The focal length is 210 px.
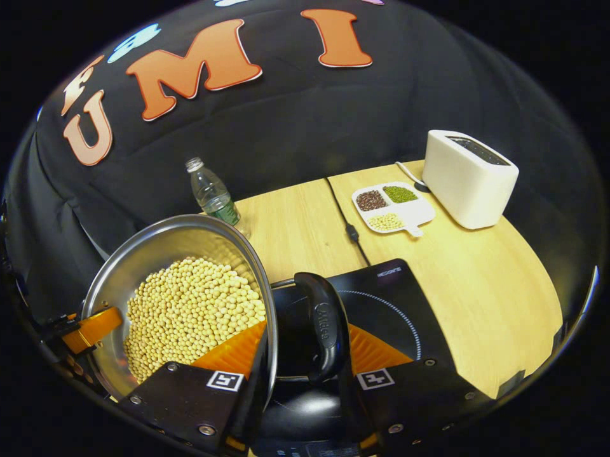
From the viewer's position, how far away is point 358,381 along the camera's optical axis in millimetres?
60

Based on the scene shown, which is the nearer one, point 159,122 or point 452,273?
point 452,273

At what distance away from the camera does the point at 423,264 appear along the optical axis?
0.692 feet

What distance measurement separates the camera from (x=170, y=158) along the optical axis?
1.361 ft

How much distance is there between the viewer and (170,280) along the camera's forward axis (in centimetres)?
19.0

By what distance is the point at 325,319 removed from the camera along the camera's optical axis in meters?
0.10

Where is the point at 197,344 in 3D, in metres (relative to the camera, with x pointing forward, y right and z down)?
(0.144, -0.101, 0.125)

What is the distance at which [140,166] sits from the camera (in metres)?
0.40

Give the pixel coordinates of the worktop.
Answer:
(493,279)

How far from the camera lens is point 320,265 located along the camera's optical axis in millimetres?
244

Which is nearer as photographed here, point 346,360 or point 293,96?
point 346,360

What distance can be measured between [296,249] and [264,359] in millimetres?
193

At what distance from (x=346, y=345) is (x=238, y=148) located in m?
0.48

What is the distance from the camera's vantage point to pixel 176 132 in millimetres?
368

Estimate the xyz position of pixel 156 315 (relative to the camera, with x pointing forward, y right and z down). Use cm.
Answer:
(16.3, -16.5, 10.9)

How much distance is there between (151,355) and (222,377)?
0.17 meters

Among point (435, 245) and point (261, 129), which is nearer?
point (435, 245)

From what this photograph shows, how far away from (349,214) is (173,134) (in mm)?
458

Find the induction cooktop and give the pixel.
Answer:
[391,304]
